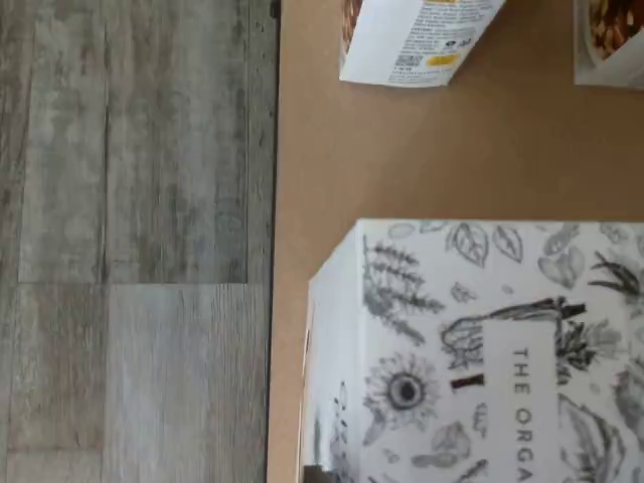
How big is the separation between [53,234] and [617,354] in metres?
0.34

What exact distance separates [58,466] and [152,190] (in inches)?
6.70

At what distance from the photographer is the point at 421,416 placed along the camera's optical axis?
12.3 cm

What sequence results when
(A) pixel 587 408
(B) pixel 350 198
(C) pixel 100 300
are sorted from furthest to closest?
(C) pixel 100 300, (B) pixel 350 198, (A) pixel 587 408

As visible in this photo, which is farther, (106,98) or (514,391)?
(106,98)

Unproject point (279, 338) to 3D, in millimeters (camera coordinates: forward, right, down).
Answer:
(303, -26, 43)

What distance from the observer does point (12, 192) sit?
0.37 meters

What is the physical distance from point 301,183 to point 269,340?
0.368 feet

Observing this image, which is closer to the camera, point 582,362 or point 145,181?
point 582,362

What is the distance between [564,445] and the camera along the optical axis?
0.12 m

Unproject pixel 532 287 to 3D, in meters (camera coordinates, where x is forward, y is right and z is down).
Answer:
(0.127, 0.042, 0.007)

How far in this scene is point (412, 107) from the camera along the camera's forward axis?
0.32 meters

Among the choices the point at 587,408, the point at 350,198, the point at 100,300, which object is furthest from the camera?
the point at 100,300

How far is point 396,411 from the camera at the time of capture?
124mm

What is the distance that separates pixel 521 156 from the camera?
32.3cm

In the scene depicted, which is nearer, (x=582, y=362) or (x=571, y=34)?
(x=582, y=362)

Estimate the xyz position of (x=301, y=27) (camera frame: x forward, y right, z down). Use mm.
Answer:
(324, -15, -119)

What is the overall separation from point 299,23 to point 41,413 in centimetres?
26.4

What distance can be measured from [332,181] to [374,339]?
19.5cm

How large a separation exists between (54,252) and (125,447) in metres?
0.12

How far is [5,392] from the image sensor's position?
0.35 m

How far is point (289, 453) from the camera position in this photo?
0.29 m

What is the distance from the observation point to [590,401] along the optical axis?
0.401ft
